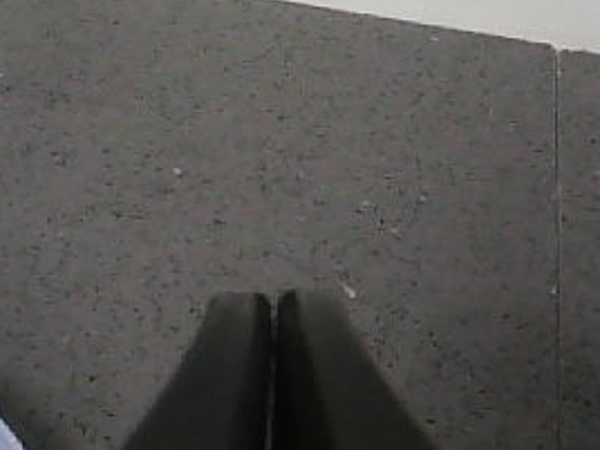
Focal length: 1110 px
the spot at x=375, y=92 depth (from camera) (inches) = 22.1
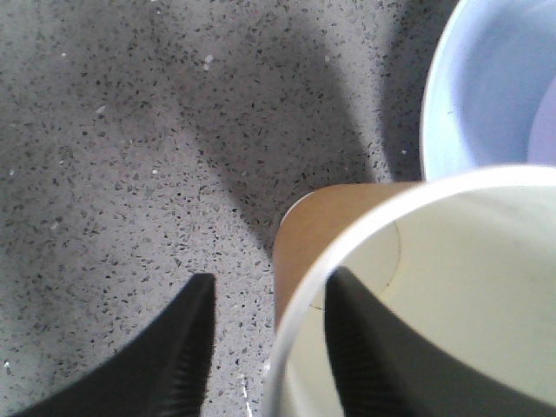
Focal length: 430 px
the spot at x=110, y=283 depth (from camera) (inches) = 7.6
